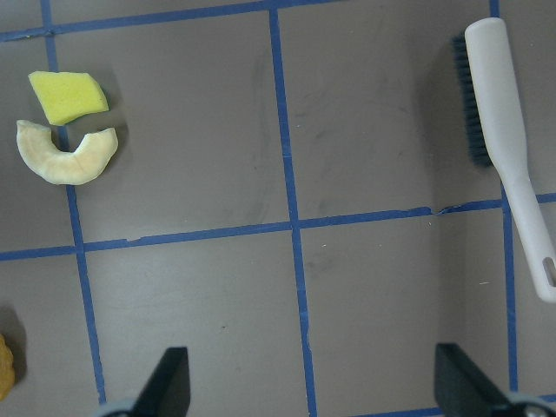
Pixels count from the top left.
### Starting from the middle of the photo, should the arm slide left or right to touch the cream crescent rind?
Left.

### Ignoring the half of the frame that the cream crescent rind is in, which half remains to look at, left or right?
Right.

